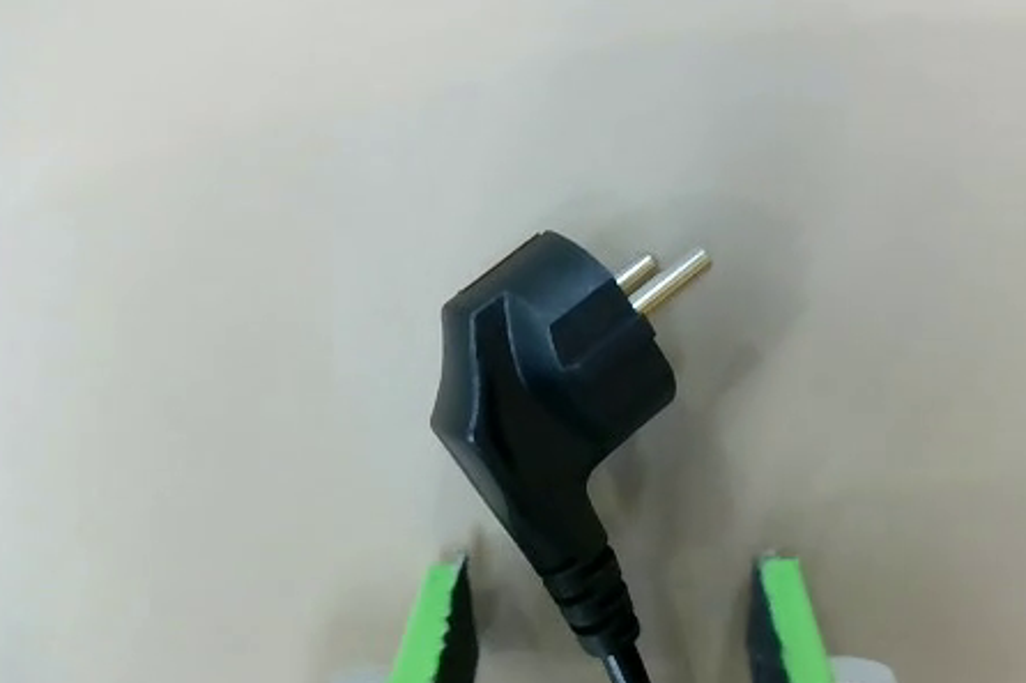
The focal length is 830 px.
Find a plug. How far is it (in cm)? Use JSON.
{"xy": [546, 359], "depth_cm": 12.3}
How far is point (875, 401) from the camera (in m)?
0.154
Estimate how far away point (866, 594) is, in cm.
15.6
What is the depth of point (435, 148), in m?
0.158
